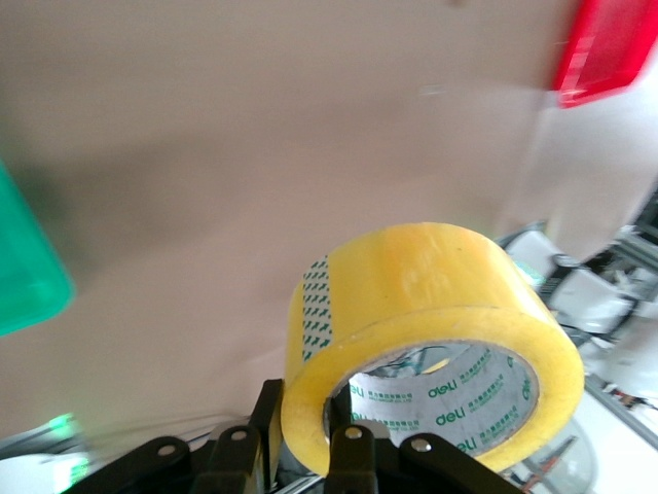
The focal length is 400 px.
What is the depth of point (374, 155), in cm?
57.3
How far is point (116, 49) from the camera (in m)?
0.343
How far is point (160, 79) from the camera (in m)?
0.374
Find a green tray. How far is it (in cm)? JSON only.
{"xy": [35, 282], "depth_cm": 40.7}
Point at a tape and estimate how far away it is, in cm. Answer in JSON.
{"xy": [416, 316], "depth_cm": 11.7}
